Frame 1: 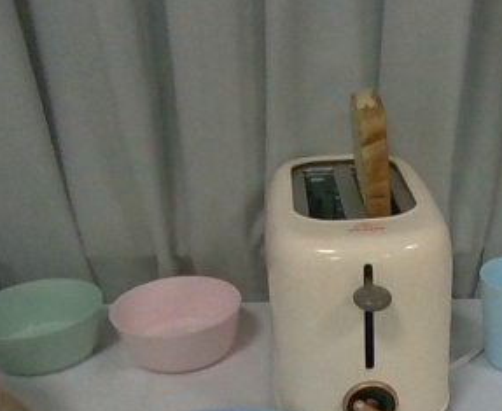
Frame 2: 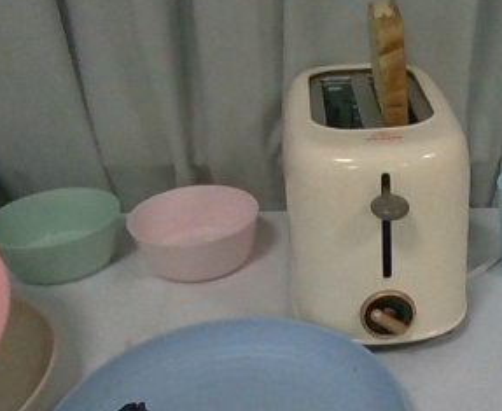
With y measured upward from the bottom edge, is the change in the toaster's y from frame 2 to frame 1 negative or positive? negative
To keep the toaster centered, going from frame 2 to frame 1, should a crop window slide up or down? down
